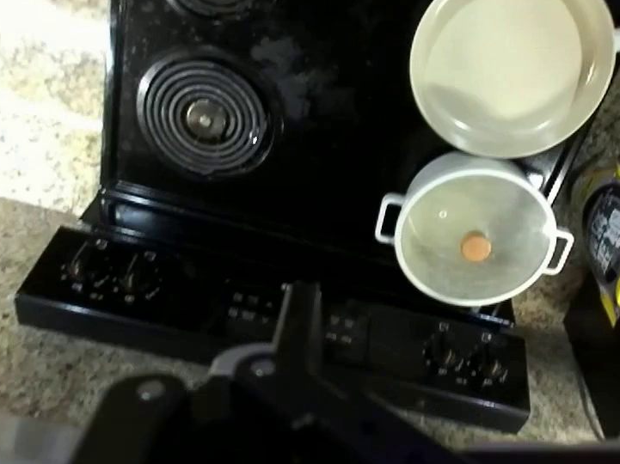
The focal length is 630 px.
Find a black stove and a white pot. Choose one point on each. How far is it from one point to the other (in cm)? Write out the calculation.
Black stove: pixel (267, 132), depth ~ 90.9 cm
White pot: pixel (477, 235), depth ~ 90.3 cm
Difference in the image plane ~ 33.7 cm
Depth difference = 90.9 - 90.3 = 0.6 cm
Distance = sqrt(difference in the image plane**2 + depth difference**2) = sqrt(33.7**2 + 0.6**2) = 33.7 cm
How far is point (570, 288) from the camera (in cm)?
113.7
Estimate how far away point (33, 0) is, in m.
0.878
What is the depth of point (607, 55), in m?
0.824
